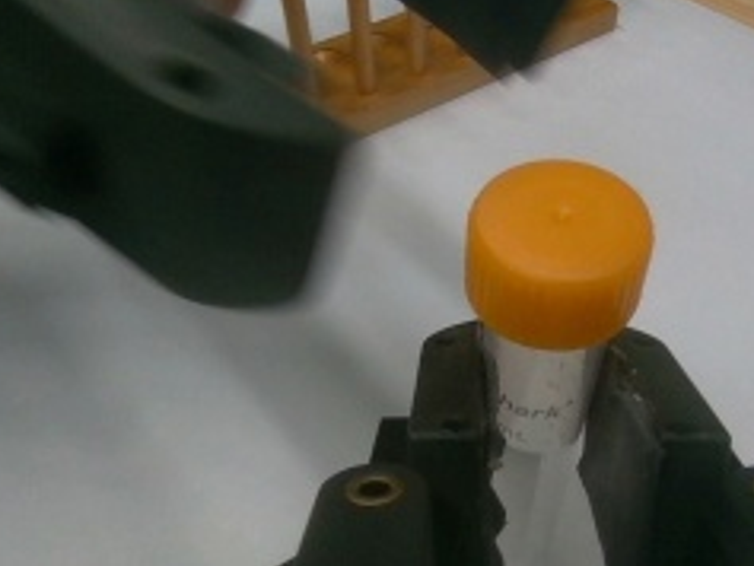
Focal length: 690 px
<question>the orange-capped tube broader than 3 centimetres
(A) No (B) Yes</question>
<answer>(A)</answer>
